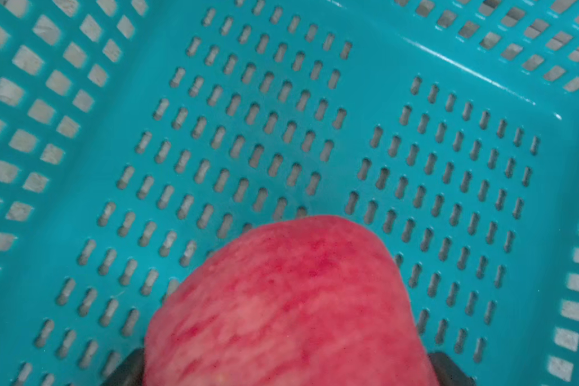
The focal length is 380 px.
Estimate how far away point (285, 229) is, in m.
0.085
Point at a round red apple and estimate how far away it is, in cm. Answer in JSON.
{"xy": [297, 346], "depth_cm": 6.7}
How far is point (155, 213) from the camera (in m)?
0.151
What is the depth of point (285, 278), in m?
0.074
